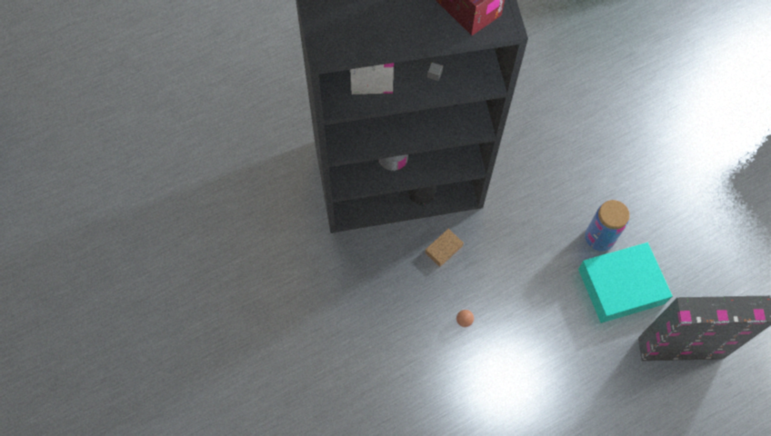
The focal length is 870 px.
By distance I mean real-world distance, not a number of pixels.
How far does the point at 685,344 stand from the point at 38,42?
1.747m

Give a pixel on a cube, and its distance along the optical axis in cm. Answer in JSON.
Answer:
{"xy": [435, 71], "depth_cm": 160.2}

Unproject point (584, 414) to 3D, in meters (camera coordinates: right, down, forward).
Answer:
(0.429, 0.425, 1.880)

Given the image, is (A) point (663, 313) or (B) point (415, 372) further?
(B) point (415, 372)

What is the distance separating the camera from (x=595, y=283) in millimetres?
1943

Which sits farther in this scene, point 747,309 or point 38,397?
point 38,397

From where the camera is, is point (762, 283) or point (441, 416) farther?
point (762, 283)

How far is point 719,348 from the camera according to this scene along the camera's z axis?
1.847 metres

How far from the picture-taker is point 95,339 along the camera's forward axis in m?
1.939

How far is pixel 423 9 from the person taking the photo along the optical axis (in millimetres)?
1480

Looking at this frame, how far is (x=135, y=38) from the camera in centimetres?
226.9

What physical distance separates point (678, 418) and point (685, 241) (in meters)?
0.421

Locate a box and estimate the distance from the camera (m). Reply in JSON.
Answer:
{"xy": [444, 247], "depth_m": 2.010}

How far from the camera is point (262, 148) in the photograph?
2140 mm

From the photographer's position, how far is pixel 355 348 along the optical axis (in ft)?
6.351

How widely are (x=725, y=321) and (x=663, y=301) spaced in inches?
10.65

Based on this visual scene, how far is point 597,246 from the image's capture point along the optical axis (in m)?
2.012

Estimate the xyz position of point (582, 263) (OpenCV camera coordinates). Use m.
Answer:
(0.447, 0.104, 1.977)

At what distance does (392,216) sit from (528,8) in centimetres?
71.6
